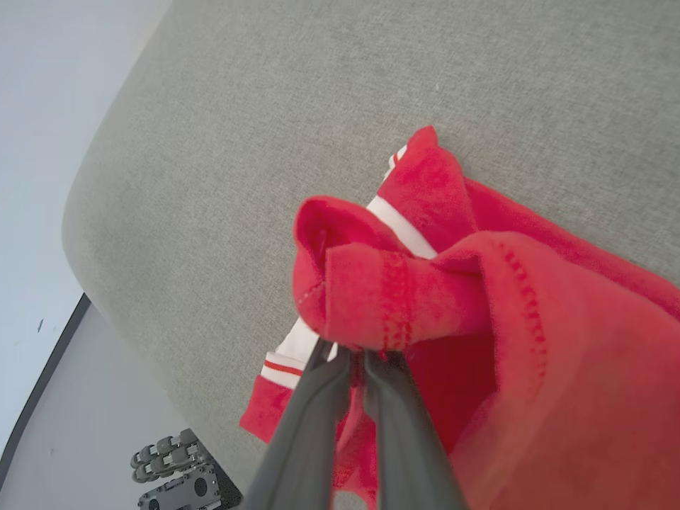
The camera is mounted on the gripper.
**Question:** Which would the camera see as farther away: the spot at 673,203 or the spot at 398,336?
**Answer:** spot at 673,203

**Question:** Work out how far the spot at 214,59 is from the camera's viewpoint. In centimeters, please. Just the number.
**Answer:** 33.2

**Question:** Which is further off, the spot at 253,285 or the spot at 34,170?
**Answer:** spot at 34,170

